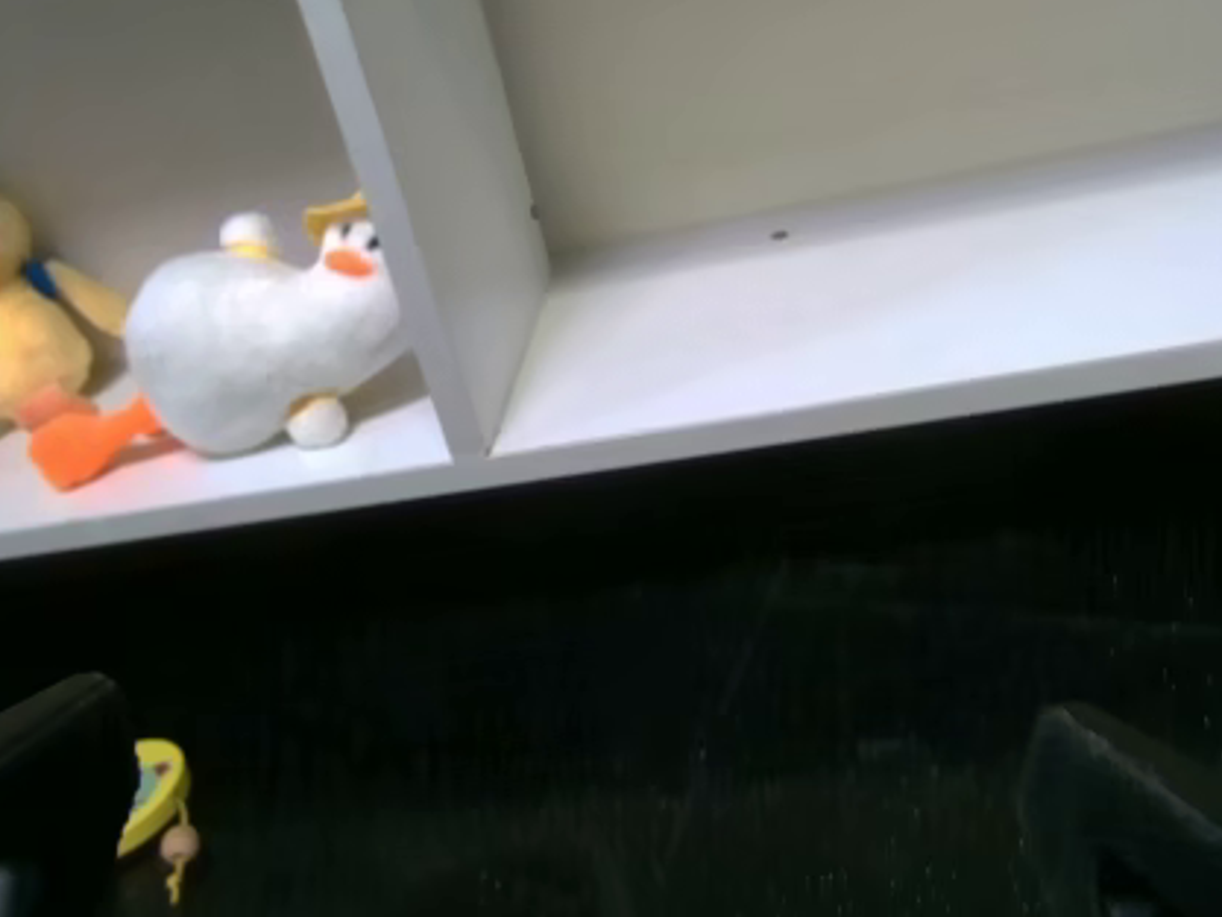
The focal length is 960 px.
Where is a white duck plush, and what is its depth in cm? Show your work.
Location: (259, 335)
Opposite edges: (194, 255), (226, 452)
Span in pixels = √((226 - 194)² + (452 - 255)²) = 200 px
True span ≈ 7.5 cm
Depth = focal length · true span / span in pixels = 960 · 7.5 / 200 = 36.0 cm
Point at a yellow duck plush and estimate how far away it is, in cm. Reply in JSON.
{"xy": [13, 358], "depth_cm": 43.3}
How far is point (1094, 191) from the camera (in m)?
0.41
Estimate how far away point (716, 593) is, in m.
0.37
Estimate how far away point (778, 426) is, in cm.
30.7
